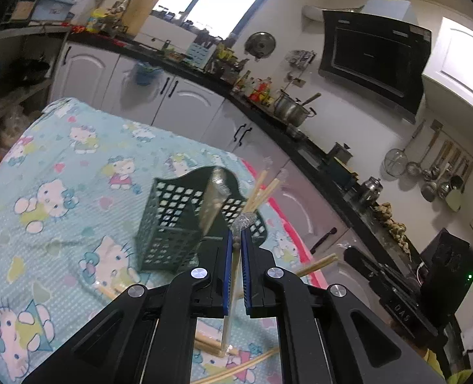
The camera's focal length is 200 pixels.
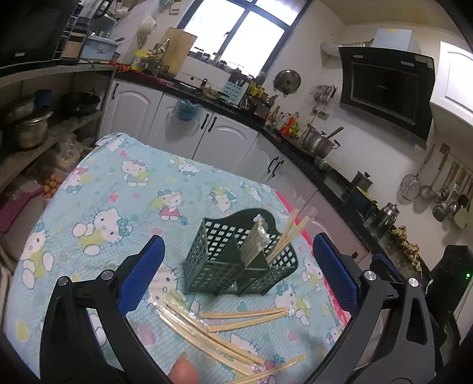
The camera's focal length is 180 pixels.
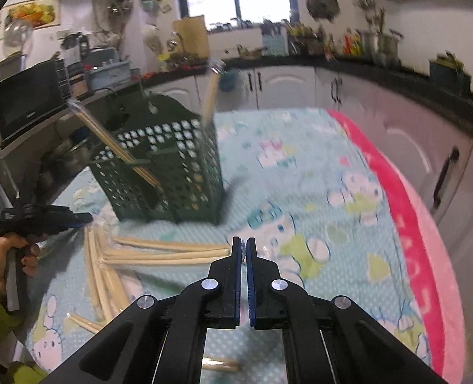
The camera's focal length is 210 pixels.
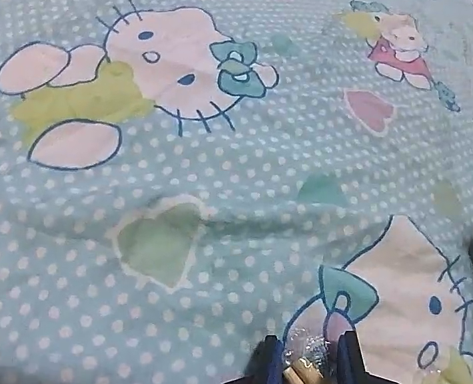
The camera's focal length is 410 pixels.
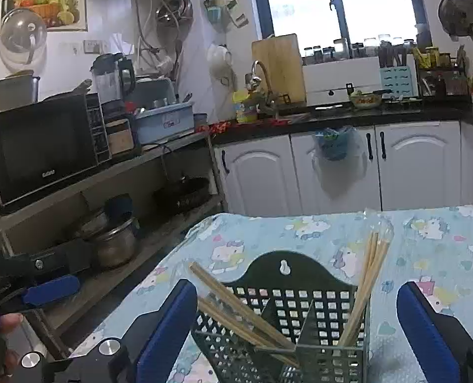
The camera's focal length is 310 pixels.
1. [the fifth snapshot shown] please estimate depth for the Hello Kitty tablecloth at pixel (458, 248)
The camera is 0.443 metres from the Hello Kitty tablecloth at pixel (458, 248).
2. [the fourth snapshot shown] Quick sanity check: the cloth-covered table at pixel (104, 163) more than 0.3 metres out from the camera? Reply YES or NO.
NO
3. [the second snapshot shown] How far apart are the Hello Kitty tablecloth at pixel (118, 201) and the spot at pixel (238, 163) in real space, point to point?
Around 1.282 metres, point to point.
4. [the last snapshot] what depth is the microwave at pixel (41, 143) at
Approximately 0.806 metres.
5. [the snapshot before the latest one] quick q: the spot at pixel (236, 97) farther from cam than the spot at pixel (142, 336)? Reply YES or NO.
YES
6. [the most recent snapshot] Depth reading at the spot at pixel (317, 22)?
Depth: 1.825 metres.
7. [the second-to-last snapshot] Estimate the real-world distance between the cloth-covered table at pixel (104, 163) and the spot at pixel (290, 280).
It's about 0.075 metres.
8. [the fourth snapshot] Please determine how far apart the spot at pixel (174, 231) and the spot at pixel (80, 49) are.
approx 0.103 metres
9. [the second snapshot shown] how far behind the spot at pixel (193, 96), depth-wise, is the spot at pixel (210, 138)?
0.220 metres.
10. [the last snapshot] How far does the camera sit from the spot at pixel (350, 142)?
I'd say 1.345 metres.
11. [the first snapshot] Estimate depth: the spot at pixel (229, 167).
Somewhere near 0.722 metres.
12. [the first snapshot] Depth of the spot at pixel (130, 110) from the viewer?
Its depth is about 1.163 metres.
